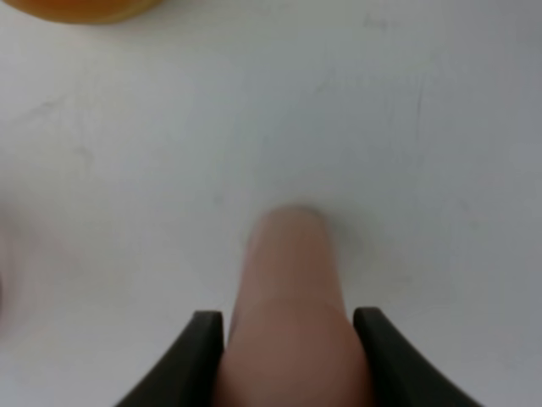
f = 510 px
Find the depth of pixel (x=247, y=161).
A: 17.5 cm B: 11.3 cm
A
the depth at pixel (x=232, y=208)?
A: 31.7 cm B: 17.8 cm
B
Tell me the distance between the camera and pixel (x=385, y=279).
A: 18.6 cm B: 43.8 cm C: 67.1 cm D: 28.6 cm
A
Give me the depth of pixel (x=297, y=183).
A: 25.2 cm B: 17.7 cm C: 51.1 cm D: 35.9 cm
B
Quick one: depth of pixel (x=265, y=36)?
A: 16.6 cm B: 7.8 cm
A
Please tell me the depth of pixel (x=512, y=114) as seen from the camera.
A: 26.4 cm B: 11.7 cm C: 7.8 cm D: 17.6 cm
D
i need the depth for pixel (x=436, y=204)
A: 18.1 cm B: 29.9 cm
A
